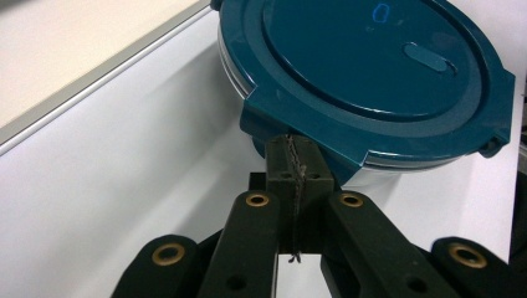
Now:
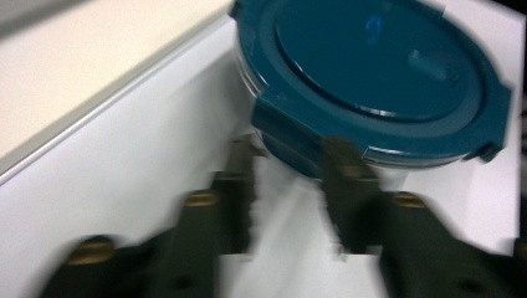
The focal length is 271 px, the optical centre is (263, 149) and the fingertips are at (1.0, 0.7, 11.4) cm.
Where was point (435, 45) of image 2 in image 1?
[434, 33]
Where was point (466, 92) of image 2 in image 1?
[467, 85]
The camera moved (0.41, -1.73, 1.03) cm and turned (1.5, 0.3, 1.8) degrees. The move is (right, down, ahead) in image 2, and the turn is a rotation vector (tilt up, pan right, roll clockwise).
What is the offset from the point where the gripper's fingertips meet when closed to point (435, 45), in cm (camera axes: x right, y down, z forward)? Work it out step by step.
In image 1: (434, 33)
Lens distortion: small
With the camera's turn undone = (434, 33) rotated by (-1.5, -0.3, -1.8) degrees = (427, 36)
Parallax in y = 36 − 45 = -9 px, too small to triangulate
Estimated depth ≈ 14.7 cm
Right of the camera = (x − centre x) × depth ÷ focal length = (435 − 263) × 14.7 ÷ 271 = 9.3 cm
Down from the camera = (y − centre y) × depth ÷ focal length = (45 − 149) × 14.7 ÷ 271 = -5.6 cm
From the fingertips = (right, down, depth) − fingertips = (9.3, -5.6, 14.7) − (1.0, 0.7, 11.4) = (8.3, -6.3, 3.3) cm
Would closing now pinch that exact spot? no
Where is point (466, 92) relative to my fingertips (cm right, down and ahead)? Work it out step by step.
In image 1: (467, 85)
Lens distortion: small
With the camera's turn undone = (467, 85) rotated by (-1.5, -0.3, -1.8) degrees = (462, 86)
Parallax in y = 86 − 92 = -6 px, too small to triangulate
Estimated depth ≈ 14.1 cm
Right of the camera = (x − centre x) × depth ÷ focal length = (466 − 263) × 14.1 ÷ 271 = 10.6 cm
Down from the camera = (y − centre y) × depth ÷ focal length = (92 − 149) × 14.1 ÷ 271 = -3.0 cm
From the fingertips = (right, down, depth) − fingertips = (10.6, -3.0, 14.1) − (1.0, 0.7, 11.4) = (9.6, -3.7, 2.7) cm
Would closing now pinch that exact spot? no
